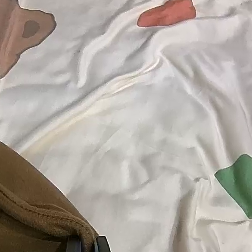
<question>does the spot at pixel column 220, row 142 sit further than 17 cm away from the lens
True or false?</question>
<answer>True</answer>
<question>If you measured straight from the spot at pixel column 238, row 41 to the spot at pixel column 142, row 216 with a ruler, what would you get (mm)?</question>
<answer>236 mm</answer>
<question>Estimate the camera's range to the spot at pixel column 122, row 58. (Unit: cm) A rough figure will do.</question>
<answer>33 cm</answer>
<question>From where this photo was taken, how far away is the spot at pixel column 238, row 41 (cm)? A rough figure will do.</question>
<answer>35 cm</answer>
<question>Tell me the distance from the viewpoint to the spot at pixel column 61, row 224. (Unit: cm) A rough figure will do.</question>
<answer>13 cm</answer>
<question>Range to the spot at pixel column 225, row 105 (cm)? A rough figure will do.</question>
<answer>30 cm</answer>
